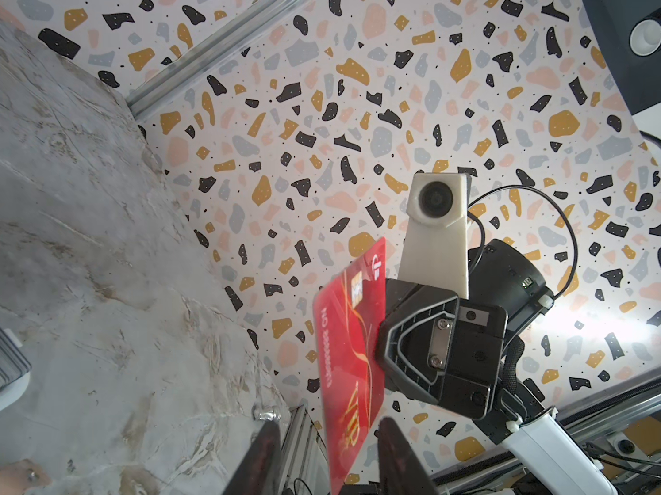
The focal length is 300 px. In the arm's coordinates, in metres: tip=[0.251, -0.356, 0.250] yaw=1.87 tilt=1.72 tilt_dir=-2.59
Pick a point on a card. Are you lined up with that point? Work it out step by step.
Card: at (351, 353)
Spot straight below the gripper: below the image
Gap right in the image ≈ -0.012 m
Gap up in the image ≈ 0.014 m
Image right, in the arm's axes = (cos(yaw), sin(yaw)) = (cos(1.87), sin(1.87)) = (-0.295, 0.956)
Image up, in the arm's axes = (-sin(yaw), cos(yaw)) = (-0.956, -0.295)
Move = gap right × image right + gap up × image up = -0.012 × (-0.295, 0.956) + 0.014 × (-0.956, -0.295) = (-0.010, -0.016) m
Goal = tip + move = (0.251, -0.356) + (-0.010, -0.016) = (0.241, -0.372) m
Distance to move = √((-0.010)² + (-0.016)²) = 0.019 m
Lined up (within 0.02 m)? 0.019 < 0.02, so yes
